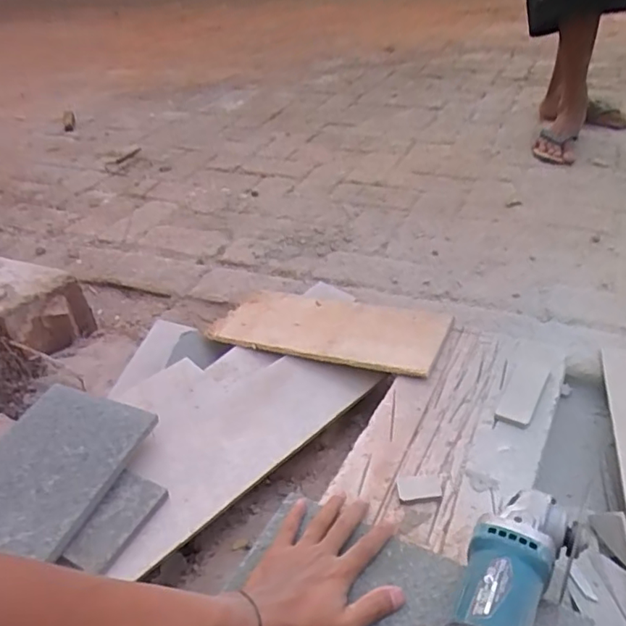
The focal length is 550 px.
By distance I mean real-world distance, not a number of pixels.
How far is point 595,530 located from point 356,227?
79.8cm

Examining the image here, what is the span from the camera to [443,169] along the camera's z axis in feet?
4.766

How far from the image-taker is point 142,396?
0.746 m

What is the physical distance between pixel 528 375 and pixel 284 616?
1.447 feet

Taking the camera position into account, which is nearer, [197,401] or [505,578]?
[505,578]

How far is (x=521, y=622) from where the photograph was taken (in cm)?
38.1

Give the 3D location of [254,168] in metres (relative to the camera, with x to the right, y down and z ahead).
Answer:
(-0.158, -0.393, 1.512)

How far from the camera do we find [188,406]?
73.7cm

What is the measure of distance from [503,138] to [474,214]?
0.502 m

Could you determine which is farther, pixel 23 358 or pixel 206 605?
pixel 23 358

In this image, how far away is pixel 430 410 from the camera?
674 mm

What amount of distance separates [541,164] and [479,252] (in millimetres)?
495

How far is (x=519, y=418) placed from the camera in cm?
64.0

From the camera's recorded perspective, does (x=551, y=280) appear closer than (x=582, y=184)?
Yes

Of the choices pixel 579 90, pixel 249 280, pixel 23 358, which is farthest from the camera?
pixel 579 90

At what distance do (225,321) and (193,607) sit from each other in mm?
550

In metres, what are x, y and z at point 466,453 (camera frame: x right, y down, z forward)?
(0.174, 0.160, 0.611)

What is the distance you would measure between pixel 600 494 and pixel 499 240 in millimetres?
572

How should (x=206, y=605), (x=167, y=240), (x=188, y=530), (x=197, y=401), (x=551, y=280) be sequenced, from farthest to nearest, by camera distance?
1. (x=167, y=240)
2. (x=551, y=280)
3. (x=197, y=401)
4. (x=188, y=530)
5. (x=206, y=605)

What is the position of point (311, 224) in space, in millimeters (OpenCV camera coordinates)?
(-4, -198, 1235)

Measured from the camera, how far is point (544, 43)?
8.180 ft

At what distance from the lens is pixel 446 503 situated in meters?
0.558

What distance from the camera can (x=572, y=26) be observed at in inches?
52.01
